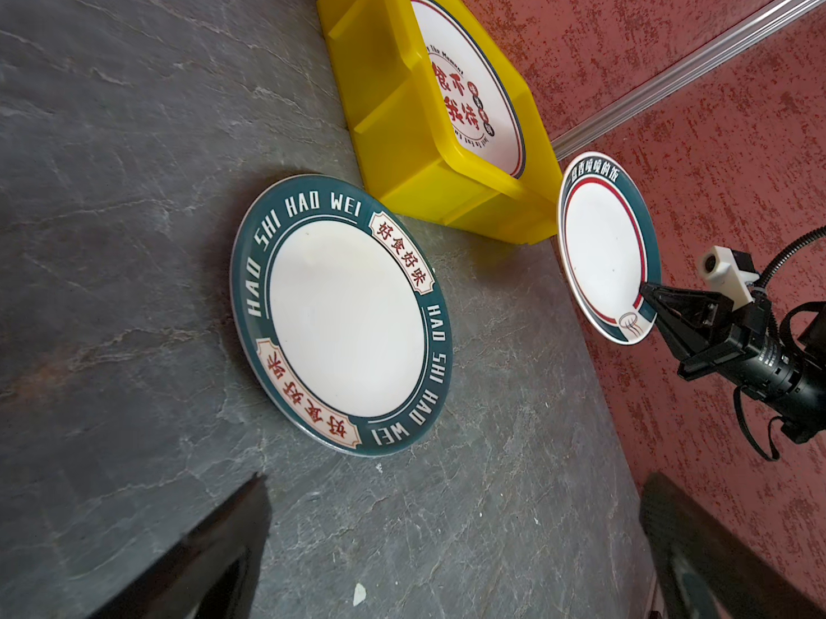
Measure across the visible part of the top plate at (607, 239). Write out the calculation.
Real size ≈ 17.8 cm
Opposite edges: (586, 153), (632, 343)
Size in pixels = √((632 - 586)² + (343 - 153)²) = 195 px
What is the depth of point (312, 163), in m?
0.293
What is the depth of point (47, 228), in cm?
15.5
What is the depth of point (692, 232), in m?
0.718
